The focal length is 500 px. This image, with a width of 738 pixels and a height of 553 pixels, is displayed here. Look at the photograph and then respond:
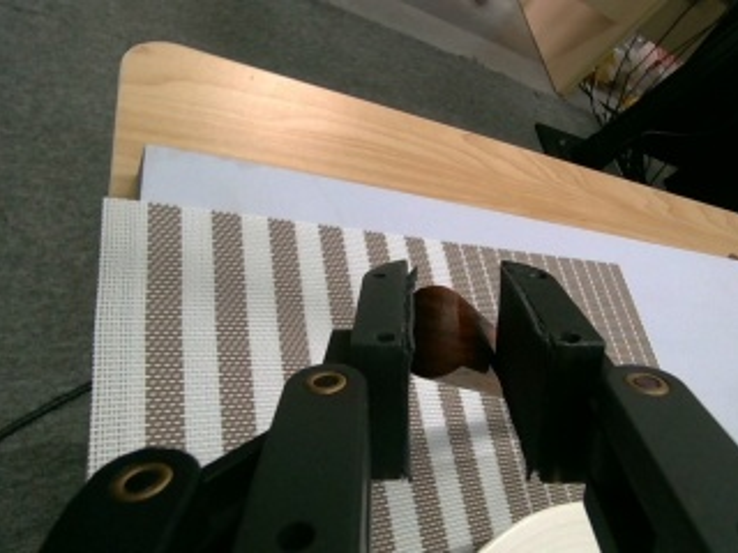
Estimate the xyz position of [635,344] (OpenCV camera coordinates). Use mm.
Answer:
(165, 42, 297)

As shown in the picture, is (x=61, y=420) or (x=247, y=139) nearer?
(x=247, y=139)

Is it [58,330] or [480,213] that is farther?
[58,330]

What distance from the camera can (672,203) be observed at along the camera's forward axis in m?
0.463

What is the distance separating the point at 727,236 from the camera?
49.5cm

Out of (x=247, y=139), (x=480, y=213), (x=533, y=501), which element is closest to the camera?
(x=533, y=501)

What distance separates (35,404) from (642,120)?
167.2cm

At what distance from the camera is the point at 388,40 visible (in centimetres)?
157.6

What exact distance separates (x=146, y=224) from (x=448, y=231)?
5.65 inches

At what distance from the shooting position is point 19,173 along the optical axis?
862 millimetres

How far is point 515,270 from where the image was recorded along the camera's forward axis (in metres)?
0.098

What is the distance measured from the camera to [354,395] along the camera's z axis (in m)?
0.068

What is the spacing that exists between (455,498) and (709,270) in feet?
1.076

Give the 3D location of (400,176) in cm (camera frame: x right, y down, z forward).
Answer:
(1.9, -6.0, 29.8)

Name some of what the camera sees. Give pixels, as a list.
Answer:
- brown wooden handle (453,332)

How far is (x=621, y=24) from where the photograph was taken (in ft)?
5.754

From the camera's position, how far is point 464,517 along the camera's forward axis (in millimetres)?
194

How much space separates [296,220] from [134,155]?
0.074 metres
